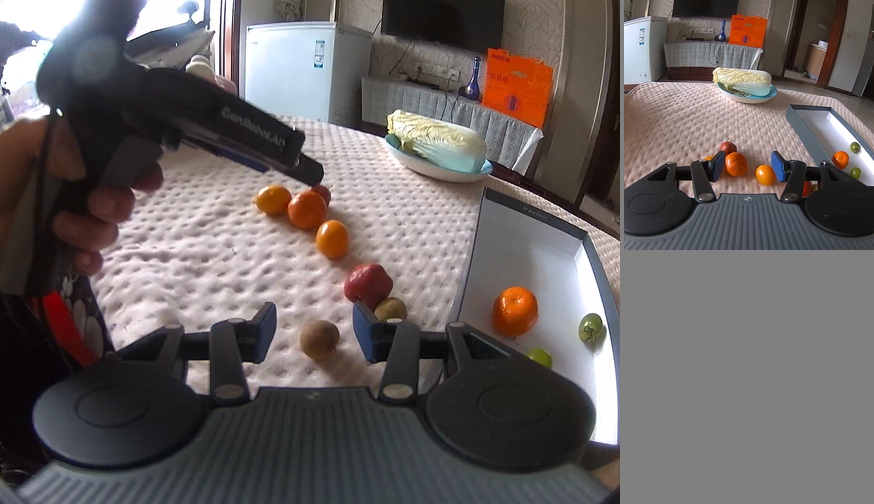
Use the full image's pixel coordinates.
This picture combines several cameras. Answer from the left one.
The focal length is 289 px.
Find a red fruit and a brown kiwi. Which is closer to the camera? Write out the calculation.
Red fruit: at (368, 286), depth ≈ 19.9 cm
Brown kiwi: at (319, 339), depth ≈ 16.7 cm
Depths: 16.7 < 19.9
Closer to the camera: brown kiwi
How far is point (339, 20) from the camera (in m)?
1.928
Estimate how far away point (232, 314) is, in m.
0.198
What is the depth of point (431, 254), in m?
0.270
